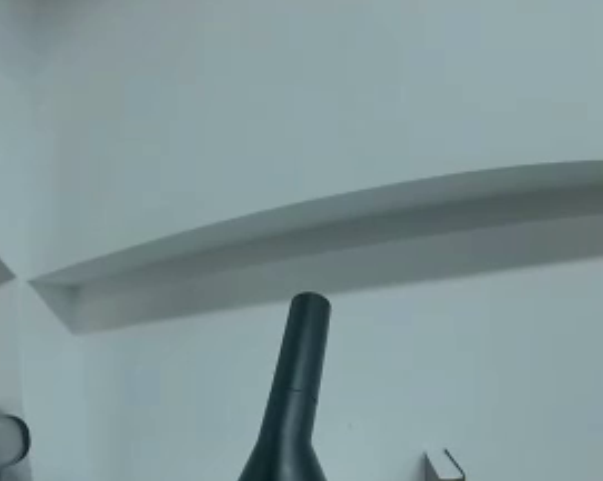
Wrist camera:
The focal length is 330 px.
**Does pixel x=537, y=346 fall at a range of less than 86cm from the camera? (yes/no)**
Yes.

**Which has the lower depth value, pixel x=301, y=183 or pixel x=361, y=237?**
Pixel x=301, y=183.

**how far apart pixel x=428, y=63 and pixel x=537, y=346**
60.3cm.

**How far is pixel x=506, y=370 from me, looking through this camera?**
63.0cm.

**Estimate the camera's range to pixel x=501, y=435.**
59.0cm.

**What's the camera depth reading for pixel x=428, y=63?**
68.0cm.

**Say the depth of pixel x=475, y=261.**
70.7cm.

**Checking: how far is pixel x=361, y=237 from pixel x=475, y=261?**
24.6cm.

